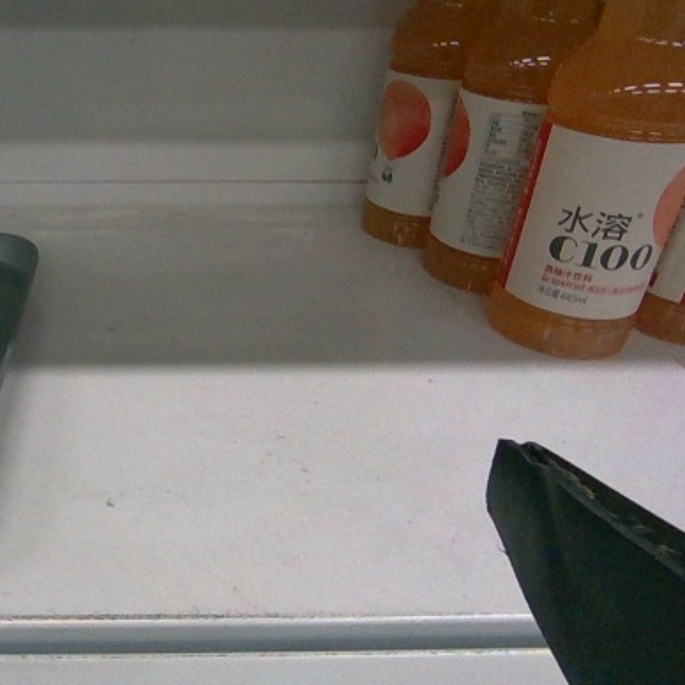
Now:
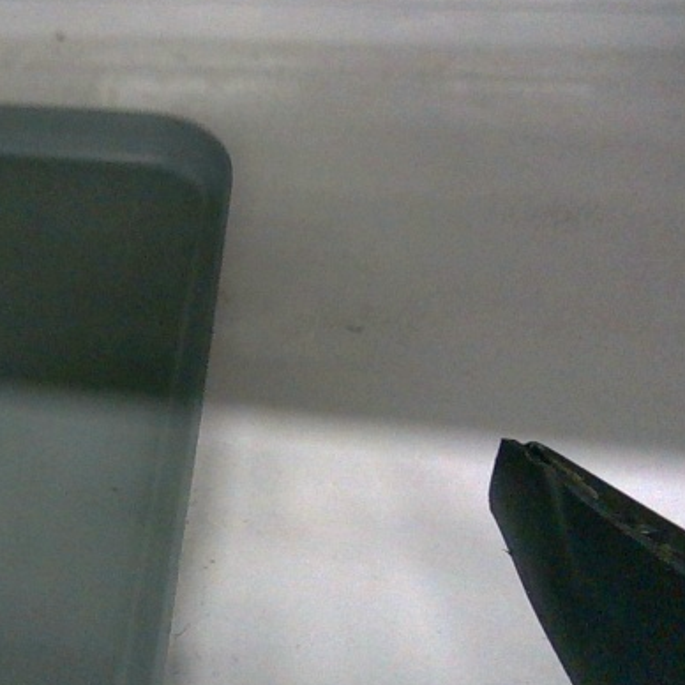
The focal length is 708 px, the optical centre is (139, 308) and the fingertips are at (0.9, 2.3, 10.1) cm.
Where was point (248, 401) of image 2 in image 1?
[43, 361]
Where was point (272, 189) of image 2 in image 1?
[65, 272]
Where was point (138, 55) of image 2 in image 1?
out of view
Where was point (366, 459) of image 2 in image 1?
[112, 380]
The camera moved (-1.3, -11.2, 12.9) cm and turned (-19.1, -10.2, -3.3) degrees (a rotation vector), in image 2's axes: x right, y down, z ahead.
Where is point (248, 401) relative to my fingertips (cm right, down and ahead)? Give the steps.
Match in image 1: (43, 361)
Lens distortion: small
With the camera's turn undone = (43, 361) rotated by (19.1, 10.2, 3.3) degrees = (174, 119)
Disparity in y = 119 - 401 = -282 px
Pixels from centre = 119 - 308 = -189 px
Depth = (focal length × move down - pixels from centre × move ahead) / disparity = (708 × (-11.2) - (-189) × 12.9) / (-282) = (-7929.6 - (-2438.1)) / (-282) = -5491.5 / (-282) = 19.5 cm
Right of the camera = (x - centre x) × depth / focal length = (248 - 139) × 19.5 / 708 = 3.0 cm
Down from the camera = (y - centre y) × depth / focal length = (401 - 308) × 19.5 / 708 = 2.6 cm
Offset = (right, down, depth) - fingertips = (3.0, 2.6, 19.5) - (0.9, 2.3, 10.1) = (2.1, 0.3, 9.4) cm
If I closed now, would that point be between the fingertips? no
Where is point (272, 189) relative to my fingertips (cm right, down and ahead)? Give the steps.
Match in image 1: (65, 272)
Lens distortion: small
With the camera's turn undone = (65, 272) rotated by (19.1, 10.2, 3.3) degrees = (201, 21)
Disparity in y = 21 - 189 = -168 px
Pixels from centre = 21 - 308 = -287 px
Depth = (focal length × move down - pixels from centre × move ahead) / disparity = (708 × (-11.2) - (-287) × 12.9) / (-168) = (-7929.6 - (-3702.3)) / (-168) = -4227.3 / (-168) = 25.2 cm
Right of the camera = (x - centre x) × depth / focal length = (272 - 139) × 25.2 / 708 = 4.7 cm
Down from the camera = (y - centre y) × depth / focal length = (189 - 308) × 25.2 / 708 = -4.2 cm
Offset = (right, down, depth) - fingertips = (4.7, -4.2, 25.2) - (0.9, 2.3, 10.1) = (3.8, -6.5, 15.1) cm
If I closed now, would that point be between the fingertips? no
